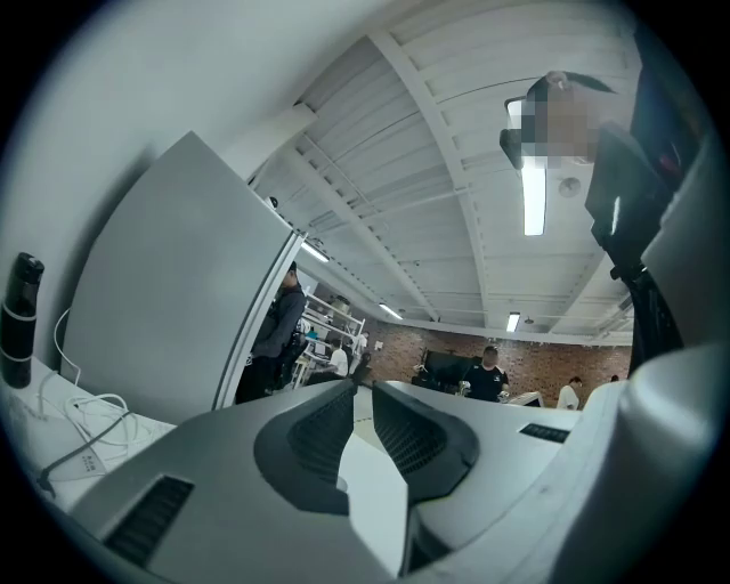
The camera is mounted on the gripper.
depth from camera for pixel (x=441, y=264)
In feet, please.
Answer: Maybe 9 feet.
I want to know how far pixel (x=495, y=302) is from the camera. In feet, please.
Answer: Approximately 11 feet.
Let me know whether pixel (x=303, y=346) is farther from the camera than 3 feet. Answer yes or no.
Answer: yes
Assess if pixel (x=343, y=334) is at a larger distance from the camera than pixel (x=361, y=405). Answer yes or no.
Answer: yes
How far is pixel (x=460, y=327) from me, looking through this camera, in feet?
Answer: 14 feet, roughly.
